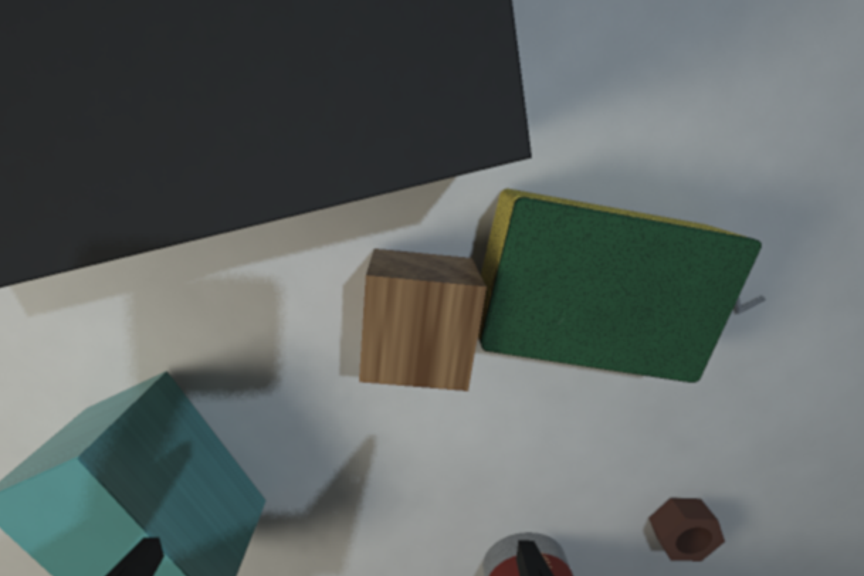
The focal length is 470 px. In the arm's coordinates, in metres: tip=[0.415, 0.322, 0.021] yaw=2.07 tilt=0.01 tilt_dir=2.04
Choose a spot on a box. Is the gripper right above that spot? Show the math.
Box: at (185, 95)
Where the gripper would land: (372, 354)
Offset right in the image ~ -0.038 m
Offset up in the image ~ 0.089 m
Image right, in the arm's axes = (cos(yaw), sin(yaw)) = (cos(2.07), sin(2.07)) = (-0.479, 0.878)
Image up, in the arm's axes = (-sin(yaw), cos(yaw)) = (-0.878, -0.479)
Move = offset right * image right + offset up * image up = -0.038 * (-0.479, 0.878) + 0.089 * (-0.878, -0.479) = (-0.060, -0.076) m
Target = tip + move = (0.415, 0.322) + (-0.060, -0.076) = (0.355, 0.246) m
Length of the move = sqrt((-0.060)**2 + (-0.076)**2) = 0.097 m
Lined up (within 0.02 m)? 0.097 >= 0.02, so no
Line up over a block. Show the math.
Block: at (131, 494)
Where the gripper would land: (372, 354)
Offset right in the image ~ -0.098 m
Offset up in the image ~ -0.055 m
Image right, in the arm's axes = (cos(yaw), sin(yaw)) = (cos(2.07), sin(2.07)) = (-0.479, 0.878)
Image up, in the arm's axes = (-sin(yaw), cos(yaw)) = (-0.878, -0.479)
Move = offset right * image right + offset up * image up = -0.098 * (-0.479, 0.878) + (-0.055) * (-0.878, -0.479) = (0.095, -0.060) m
Target = tip + move = (0.415, 0.322) + (0.095, -0.060) = (0.510, 0.262) m
Length of the move = sqrt(0.095**2 + (-0.060)**2) = 0.112 m
Lined up before moving (within 0.02 m)? 0.112 >= 0.02, so no
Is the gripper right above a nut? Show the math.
Nut: at (683, 518)
Where the gripper would land: (372, 354)
Offset right in the image ~ 0.170 m
Offset up in the image ~ -0.115 m
Image right, in the arm's axes = (cos(yaw), sin(yaw)) = (cos(2.07), sin(2.07)) = (-0.479, 0.878)
Image up, in the arm's axes = (-sin(yaw), cos(yaw)) = (-0.878, -0.479)
Move = offset right * image right + offset up * image up = 0.170 * (-0.479, 0.878) + (-0.115) * (-0.878, -0.479) = (0.020, 0.204) m
Target = tip + move = (0.415, 0.322) + (0.020, 0.204) = (0.435, 0.526) m
Length of the move = sqrt(0.020**2 + 0.204**2) = 0.205 m
Lined up (within 0.02 m)? 0.205 >= 0.02, so no
